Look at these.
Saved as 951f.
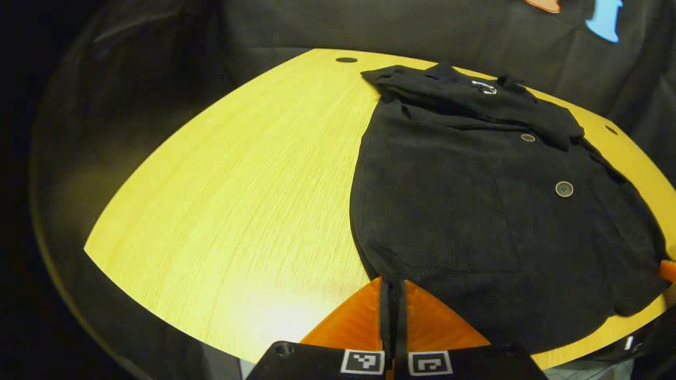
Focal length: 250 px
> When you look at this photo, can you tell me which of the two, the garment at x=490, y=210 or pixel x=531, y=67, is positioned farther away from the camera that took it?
pixel x=531, y=67
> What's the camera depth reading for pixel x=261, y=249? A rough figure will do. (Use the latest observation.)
0.16 metres
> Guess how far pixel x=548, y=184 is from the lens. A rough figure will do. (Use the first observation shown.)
0.19 metres
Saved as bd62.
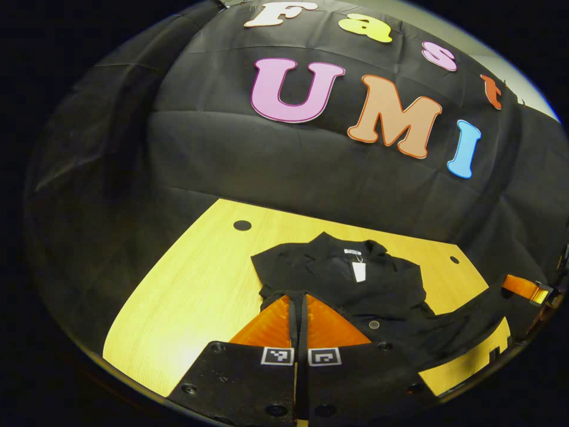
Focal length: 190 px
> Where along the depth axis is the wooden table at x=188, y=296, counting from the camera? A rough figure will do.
0.28 metres
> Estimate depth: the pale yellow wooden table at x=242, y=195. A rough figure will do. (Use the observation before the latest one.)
0.19 metres
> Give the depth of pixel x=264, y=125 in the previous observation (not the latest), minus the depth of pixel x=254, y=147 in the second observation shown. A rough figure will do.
-0.34 metres
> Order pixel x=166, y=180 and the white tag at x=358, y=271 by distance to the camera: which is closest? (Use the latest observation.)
the white tag at x=358, y=271
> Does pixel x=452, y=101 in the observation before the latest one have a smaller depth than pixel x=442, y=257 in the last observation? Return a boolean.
true
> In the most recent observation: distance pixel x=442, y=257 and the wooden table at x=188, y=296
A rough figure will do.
0.83 metres
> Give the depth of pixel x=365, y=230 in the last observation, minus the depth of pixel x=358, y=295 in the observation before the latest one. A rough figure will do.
0.53 metres
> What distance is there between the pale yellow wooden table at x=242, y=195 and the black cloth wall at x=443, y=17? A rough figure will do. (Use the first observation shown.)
0.75 metres
